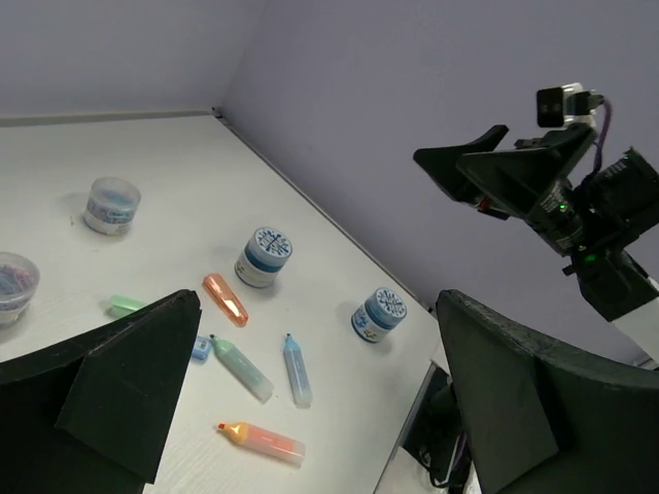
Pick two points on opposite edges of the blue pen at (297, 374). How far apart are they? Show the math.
Real size ≈ 10.4 cm
Edges: (288, 333), (305, 408)
Size in pixels = √((305 - 288)² + (408 - 333)²) = 77 px
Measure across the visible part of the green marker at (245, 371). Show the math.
Real size ≈ 10.5 cm
Edges: (210, 336), (270, 396)
Size in pixels = √((270 - 210)² + (396 - 336)²) = 85 px
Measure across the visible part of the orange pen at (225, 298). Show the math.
Real size ≈ 8.5 cm
Edges: (208, 276), (245, 324)
Size in pixels = √((245 - 208)² + (324 - 276)²) = 61 px
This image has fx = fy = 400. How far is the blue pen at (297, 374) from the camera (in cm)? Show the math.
Distance = focal length × real size / size in pixels = 400 × 10.4 / 77 = 54.0 cm
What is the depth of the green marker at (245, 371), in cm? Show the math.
Distance = focal length × real size / size in pixels = 400 × 10.5 / 85 = 49.4 cm
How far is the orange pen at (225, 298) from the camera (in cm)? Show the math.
Distance = focal length × real size / size in pixels = 400 × 8.5 / 61 = 55.7 cm
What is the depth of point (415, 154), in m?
0.44
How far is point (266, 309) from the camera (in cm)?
59.3
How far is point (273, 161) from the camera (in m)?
0.96
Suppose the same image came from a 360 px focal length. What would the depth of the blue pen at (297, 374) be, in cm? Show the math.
Distance = focal length × real size / size in pixels = 360 × 10.4 / 77 = 48.6 cm
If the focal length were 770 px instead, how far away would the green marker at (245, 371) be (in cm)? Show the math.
Distance = focal length × real size / size in pixels = 770 × 10.5 / 85 = 95.1 cm
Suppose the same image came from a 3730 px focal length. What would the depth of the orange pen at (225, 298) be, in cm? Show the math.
Distance = focal length × real size / size in pixels = 3730 × 8.5 / 61 = 519.8 cm
